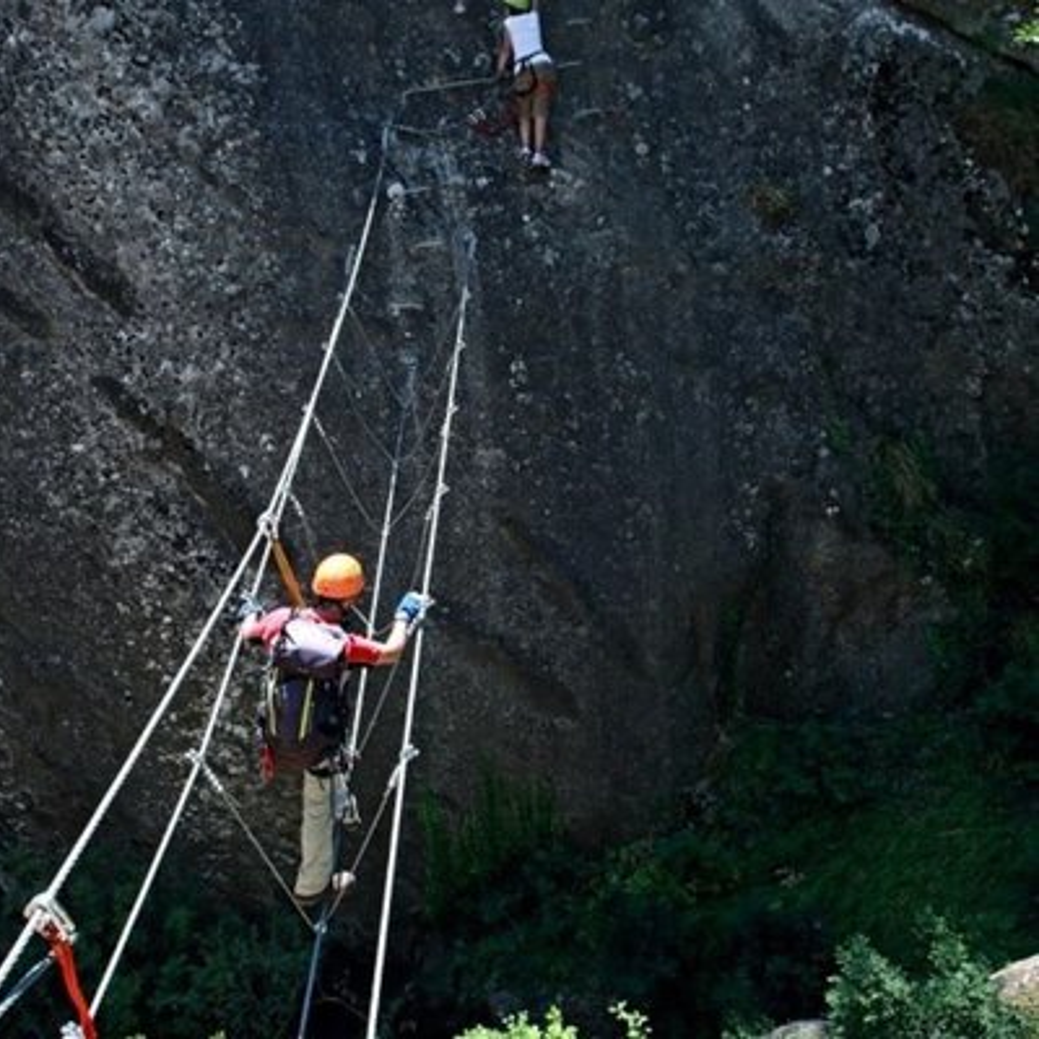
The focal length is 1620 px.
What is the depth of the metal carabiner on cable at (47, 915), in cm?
502.3
